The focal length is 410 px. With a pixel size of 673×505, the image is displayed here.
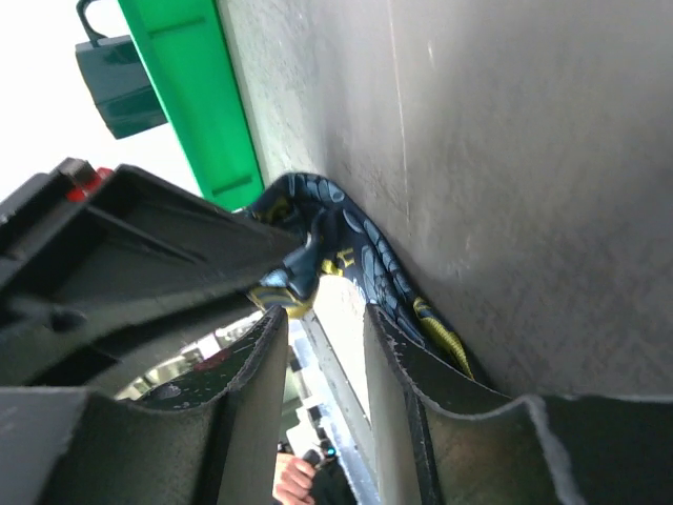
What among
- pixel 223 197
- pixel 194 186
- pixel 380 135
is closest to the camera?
pixel 380 135

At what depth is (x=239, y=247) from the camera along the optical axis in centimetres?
15.2

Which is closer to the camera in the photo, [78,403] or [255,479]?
[78,403]

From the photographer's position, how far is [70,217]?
0.146 m

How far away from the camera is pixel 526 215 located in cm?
7.2

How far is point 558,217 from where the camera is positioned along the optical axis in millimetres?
65

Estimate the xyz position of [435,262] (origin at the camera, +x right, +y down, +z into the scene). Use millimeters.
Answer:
(27, 2, 114)

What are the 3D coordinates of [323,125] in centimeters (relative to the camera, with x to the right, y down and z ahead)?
(-0.5, -5.2, 16.4)

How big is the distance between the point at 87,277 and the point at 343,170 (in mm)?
102

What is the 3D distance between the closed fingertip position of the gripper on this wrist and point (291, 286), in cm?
1.6

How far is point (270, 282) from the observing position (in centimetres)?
15.2

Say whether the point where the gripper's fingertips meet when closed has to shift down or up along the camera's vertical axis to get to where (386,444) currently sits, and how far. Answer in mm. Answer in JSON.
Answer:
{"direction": "down", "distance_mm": 22}

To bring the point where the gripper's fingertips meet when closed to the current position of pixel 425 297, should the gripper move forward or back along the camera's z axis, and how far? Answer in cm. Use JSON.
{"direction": "back", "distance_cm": 2.0}

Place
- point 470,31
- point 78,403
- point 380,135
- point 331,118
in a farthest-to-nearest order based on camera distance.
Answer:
1. point 331,118
2. point 380,135
3. point 470,31
4. point 78,403

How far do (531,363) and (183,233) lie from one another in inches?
4.99

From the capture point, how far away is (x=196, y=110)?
33.3cm

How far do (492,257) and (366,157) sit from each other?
0.062m

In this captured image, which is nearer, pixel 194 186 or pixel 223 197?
pixel 223 197

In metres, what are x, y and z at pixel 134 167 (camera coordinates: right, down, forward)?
(-0.080, -0.035, 0.162)

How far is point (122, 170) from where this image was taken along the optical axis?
0.528 feet

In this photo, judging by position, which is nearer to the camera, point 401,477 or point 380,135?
point 401,477

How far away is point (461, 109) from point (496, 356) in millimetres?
58

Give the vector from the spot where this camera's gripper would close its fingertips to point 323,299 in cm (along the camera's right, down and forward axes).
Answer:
(-0.7, 1.4, 17.9)

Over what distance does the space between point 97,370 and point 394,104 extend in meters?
0.141

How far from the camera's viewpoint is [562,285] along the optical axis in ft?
0.230

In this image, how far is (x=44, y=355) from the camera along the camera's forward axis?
0.133 meters

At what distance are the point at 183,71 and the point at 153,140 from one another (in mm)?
498
